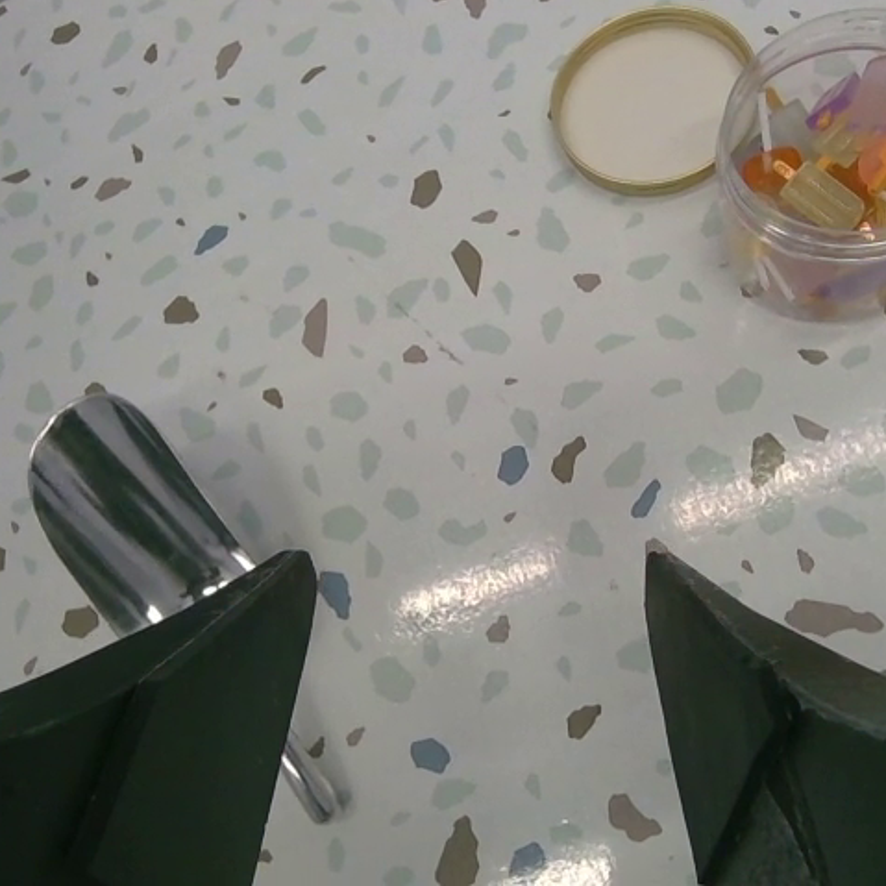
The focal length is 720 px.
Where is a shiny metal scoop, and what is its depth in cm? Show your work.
Position in the image: (126, 498)
Edges: (61, 559), (184, 468)
Size in the image = √((184 − 61)² + (559 − 468)²) = 153 px
Physical size ≈ 5.4 cm
Depth = focal length × physical size / size in the image = 720 × 5.4 / 153 = 25.4 cm
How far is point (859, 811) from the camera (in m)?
0.060
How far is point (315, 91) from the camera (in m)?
0.352
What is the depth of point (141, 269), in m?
0.352
